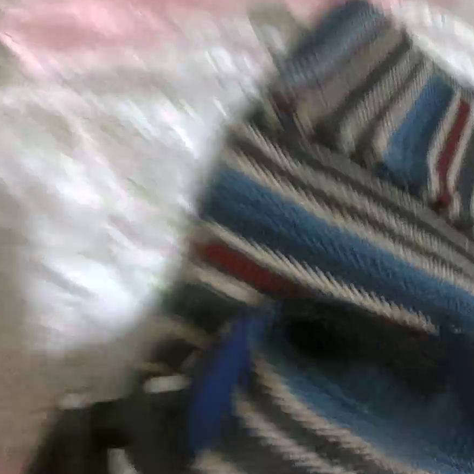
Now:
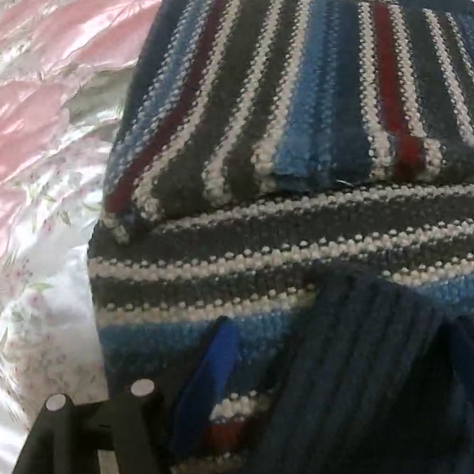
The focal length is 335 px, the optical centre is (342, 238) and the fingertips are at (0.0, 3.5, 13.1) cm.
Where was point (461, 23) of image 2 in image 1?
out of view
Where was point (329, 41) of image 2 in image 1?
[428, 105]
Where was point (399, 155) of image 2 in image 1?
[439, 195]
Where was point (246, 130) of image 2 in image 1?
[370, 122]
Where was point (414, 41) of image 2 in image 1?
[473, 136]
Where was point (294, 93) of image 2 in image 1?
[400, 120]
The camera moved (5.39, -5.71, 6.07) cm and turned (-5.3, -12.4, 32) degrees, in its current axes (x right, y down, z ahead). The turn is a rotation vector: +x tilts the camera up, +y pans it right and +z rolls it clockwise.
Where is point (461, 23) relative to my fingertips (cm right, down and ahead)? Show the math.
In image 1: out of view, so can't triangulate
Depth ≈ 19.6 cm
Right of the camera ≈ 8.7 cm
Down from the camera ≈ -15.7 cm
Offset = (right, down, depth) - fingertips = (8.7, -15.7, 19.6) - (0.0, 3.5, 13.1) = (8.7, -19.2, 6.5) cm
Would closing now pinch that exact spot? no
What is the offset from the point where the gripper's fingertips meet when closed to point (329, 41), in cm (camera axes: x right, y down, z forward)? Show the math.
In image 1: (428, 105)
Lens distortion: noticeable, but triangulation still works here
Corrected for the turn = (428, 105) rotated by (5.3, 12.4, -32) degrees = (408, 11)
Disparity in x = 408 - 329 = 79 px
Pixels from centre = 408 - 342 = 66 px
Depth = (focal length × move right - pixels from centre × move ahead) / disparity = (335 × 5.39 - 66 × 6.07) / 79 = (1805.65 - 400.62) / 79 = 1405.03 / 79 = 17.8 cm
Right of the camera ≈ -0.8 cm
Down from the camera ≈ -12.0 cm
Offset = (right, down, depth) - fingertips = (-0.8, -12.0, 17.8) - (0.0, 3.5, 13.1) = (-0.8, -15.5, 4.7) cm
Would closing now pinch that exact spot? no
